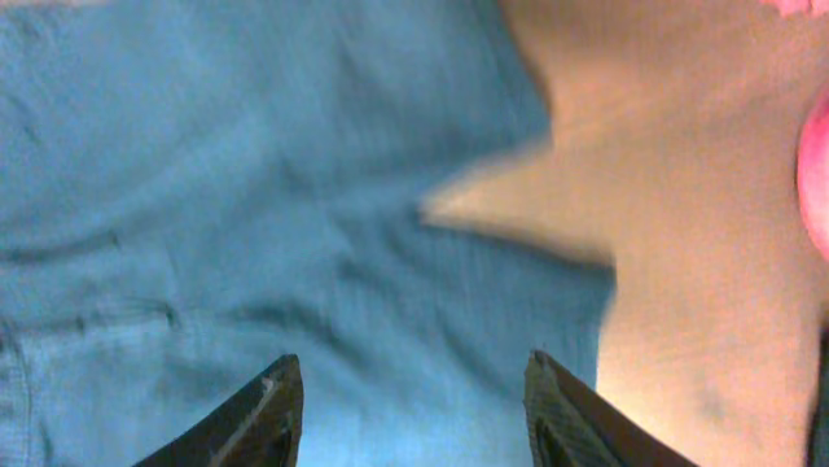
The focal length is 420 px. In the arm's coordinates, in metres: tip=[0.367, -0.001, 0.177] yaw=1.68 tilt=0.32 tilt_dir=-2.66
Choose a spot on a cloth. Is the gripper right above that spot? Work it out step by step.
Cloth: at (235, 134)
Going straight down, the gripper lands at: (446, 246)
Error right in the picture ~ -0.147 m
Error up in the picture ~ 0.075 m
Picture right, in the arm's axes = (cos(yaw), sin(yaw)) = (cos(1.68), sin(1.68)) = (-0.109, 0.994)
Picture up, in the arm's axes = (-sin(yaw), cos(yaw)) = (-0.994, -0.109)
Move = error right * picture right + error up * picture up = -0.147 * (-0.109, 0.994) + 0.075 * (-0.994, -0.109) = (-0.059, -0.154) m
Goal = tip + move = (0.367, -0.001) + (-0.059, -0.154) = (0.308, -0.155) m
Distance to move = sqrt((-0.059)**2 + (-0.154)**2) = 0.165 m
Lined up (within 0.02 m)? 0.165 >= 0.02, so no
